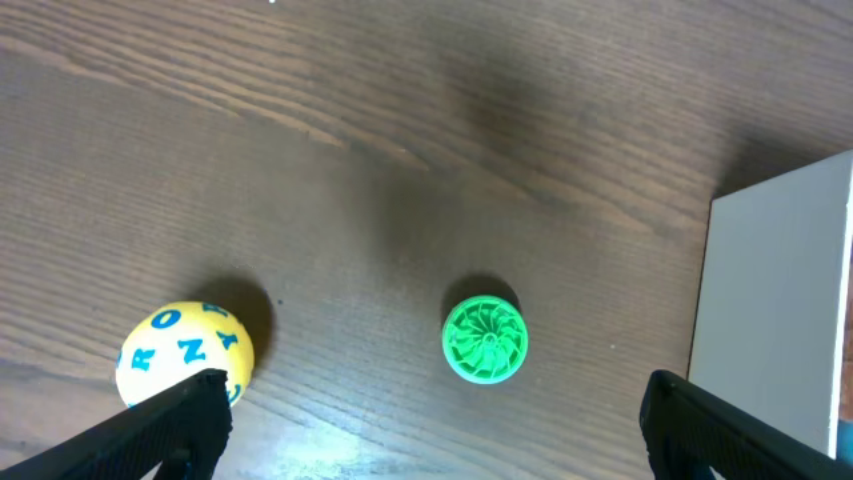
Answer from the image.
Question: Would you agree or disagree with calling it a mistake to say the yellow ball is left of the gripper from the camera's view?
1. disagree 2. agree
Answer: 1.

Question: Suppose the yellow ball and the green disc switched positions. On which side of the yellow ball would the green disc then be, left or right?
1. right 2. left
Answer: 2.

